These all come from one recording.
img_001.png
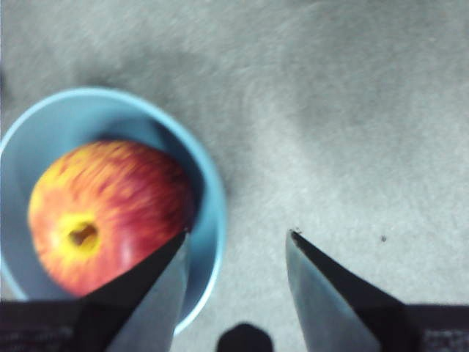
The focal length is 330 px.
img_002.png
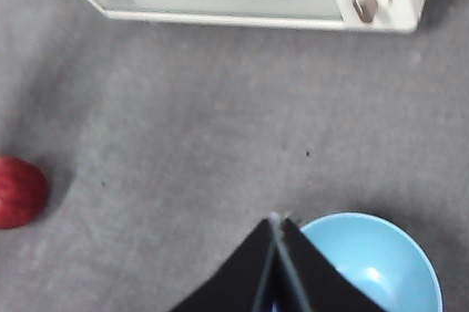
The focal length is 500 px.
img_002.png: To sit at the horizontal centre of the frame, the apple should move right.
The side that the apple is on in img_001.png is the left.
